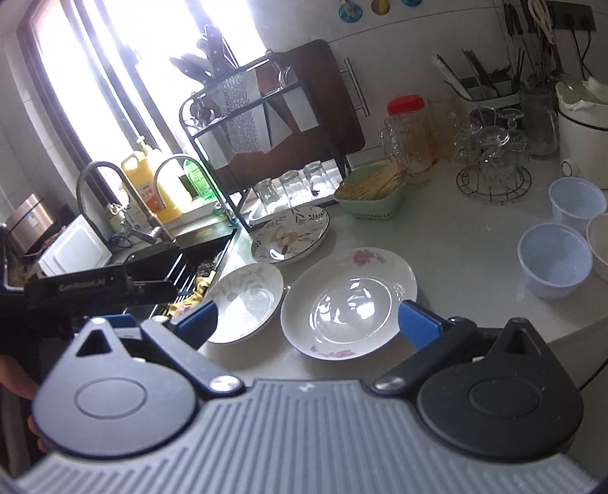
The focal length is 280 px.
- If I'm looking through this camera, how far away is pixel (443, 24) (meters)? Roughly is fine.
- 0.48 meters.
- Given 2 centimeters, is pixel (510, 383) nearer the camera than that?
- No.
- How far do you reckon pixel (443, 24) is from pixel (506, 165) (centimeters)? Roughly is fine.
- 41 centimeters.
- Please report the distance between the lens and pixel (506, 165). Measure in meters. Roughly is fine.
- 0.38 meters.
